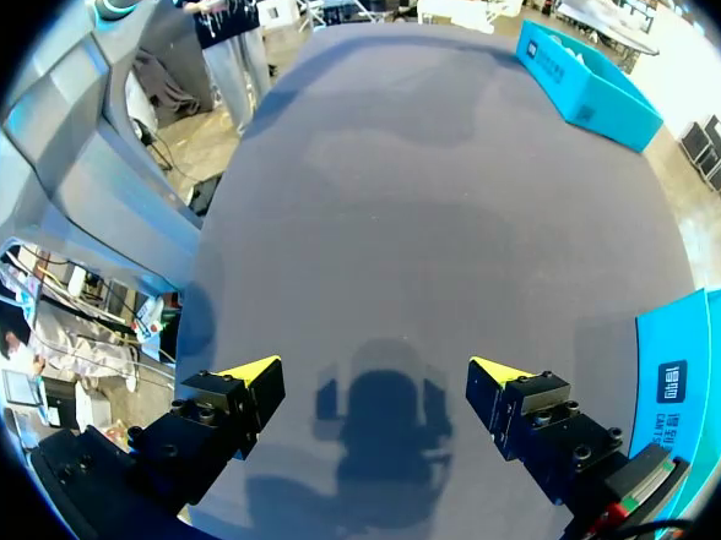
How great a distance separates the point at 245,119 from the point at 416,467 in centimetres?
192.0

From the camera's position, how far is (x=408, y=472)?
0.198 meters

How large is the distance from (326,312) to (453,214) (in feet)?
0.607

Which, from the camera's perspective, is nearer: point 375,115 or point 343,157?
point 343,157

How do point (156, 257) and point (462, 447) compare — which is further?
point (156, 257)

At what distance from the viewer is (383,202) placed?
30.7cm

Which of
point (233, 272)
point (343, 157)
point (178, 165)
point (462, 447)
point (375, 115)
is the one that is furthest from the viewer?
point (178, 165)

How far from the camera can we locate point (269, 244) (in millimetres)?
305

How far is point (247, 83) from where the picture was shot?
1.221m

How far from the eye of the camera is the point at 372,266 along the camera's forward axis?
28.0 centimetres

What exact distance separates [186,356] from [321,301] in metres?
0.201

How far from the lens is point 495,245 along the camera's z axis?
0.270m

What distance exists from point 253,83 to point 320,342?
1.732 m

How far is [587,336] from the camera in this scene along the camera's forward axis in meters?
0.215

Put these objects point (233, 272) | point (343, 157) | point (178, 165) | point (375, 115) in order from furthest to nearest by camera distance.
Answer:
point (178, 165), point (375, 115), point (343, 157), point (233, 272)

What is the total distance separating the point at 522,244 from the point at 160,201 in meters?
0.735

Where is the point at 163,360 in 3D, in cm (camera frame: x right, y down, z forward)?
(-71.9, 32.6, 69.1)

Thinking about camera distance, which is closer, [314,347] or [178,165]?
[314,347]

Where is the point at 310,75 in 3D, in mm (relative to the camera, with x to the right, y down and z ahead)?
(-121, -440, 455)

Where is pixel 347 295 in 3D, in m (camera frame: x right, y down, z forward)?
(-0.014, 0.027, 0.271)

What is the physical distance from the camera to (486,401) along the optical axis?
3.12 inches

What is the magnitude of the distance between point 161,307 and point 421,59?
3.760 feet

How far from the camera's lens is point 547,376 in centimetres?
6.7
